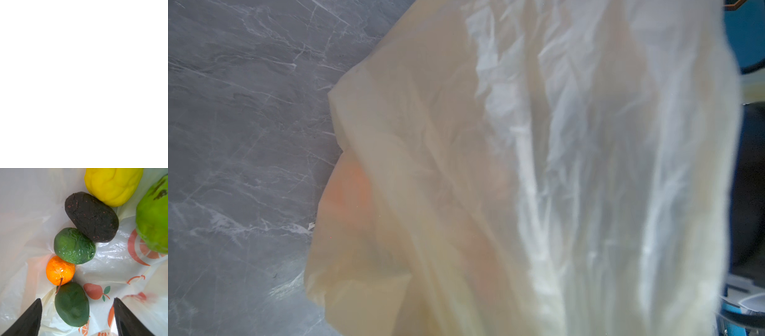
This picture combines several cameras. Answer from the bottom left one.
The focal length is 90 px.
Q: Say how far the surface at (145, 282) is from the dark avocado at (91, 217).
A: 141 mm
Q: is the surface at (145, 282) behind the lumpy yellow fruit at (113, 183) depth-wise
A: Yes
Q: Work out how far the dark avocado at (91, 217) is from the camera's viewpoint.
A: 122 mm
Q: Taking depth into account, what's the distance between the surface at (93, 315) and the lumpy yellow fruit at (113, 183)?
A: 247 mm
Q: Check which of the surface at (93, 315) and the wrinkled green fruit at (74, 245) is farther from the camera.
A: The surface at (93, 315)
Q: How far away from the viewer does the dark green fruit at (71, 304) sit?
A: 175 mm
